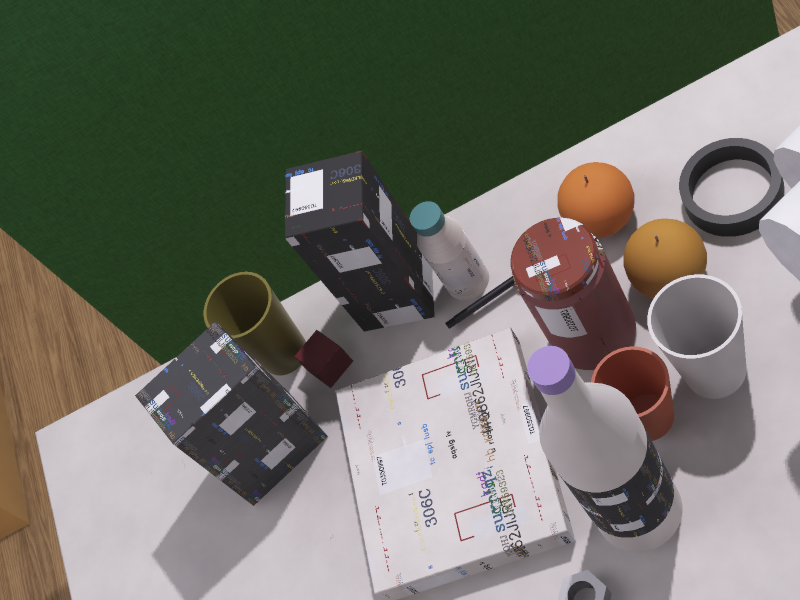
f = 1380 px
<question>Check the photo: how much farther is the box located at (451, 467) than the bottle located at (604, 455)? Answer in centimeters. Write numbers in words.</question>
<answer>twenty-three centimetres</answer>
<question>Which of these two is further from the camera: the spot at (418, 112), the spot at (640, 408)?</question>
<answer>the spot at (418, 112)</answer>
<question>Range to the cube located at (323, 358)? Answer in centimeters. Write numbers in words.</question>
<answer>one hundred thirty-five centimetres</answer>
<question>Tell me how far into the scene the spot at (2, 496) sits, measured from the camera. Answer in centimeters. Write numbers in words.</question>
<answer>two hundred forty centimetres</answer>
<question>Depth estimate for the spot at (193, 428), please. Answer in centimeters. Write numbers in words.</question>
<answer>one hundred twenty-one centimetres</answer>
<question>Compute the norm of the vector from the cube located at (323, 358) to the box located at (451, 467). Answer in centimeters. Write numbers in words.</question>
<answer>eighteen centimetres</answer>
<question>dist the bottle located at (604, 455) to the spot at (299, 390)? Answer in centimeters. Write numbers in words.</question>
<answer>forty-four centimetres</answer>
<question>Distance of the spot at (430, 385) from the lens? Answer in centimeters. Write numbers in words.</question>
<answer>one hundred thirty centimetres</answer>
